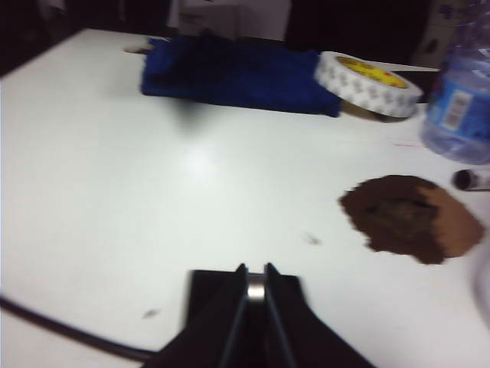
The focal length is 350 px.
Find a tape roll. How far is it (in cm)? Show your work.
Position in the image: (367, 83)
Edge pixels: (316, 65), (416, 105)
Size in pixels = sqrt((416 - 316)^2 + (105 - 65)^2) = 108 px
Physical size: about 11.0 cm
Depth = focal length * physical size / size in pixels = 350 * 11.0 / 108 = 35.6 cm
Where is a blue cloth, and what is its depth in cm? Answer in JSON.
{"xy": [230, 73], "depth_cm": 37.2}
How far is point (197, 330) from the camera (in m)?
0.07
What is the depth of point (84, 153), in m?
0.24
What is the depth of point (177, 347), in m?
0.06
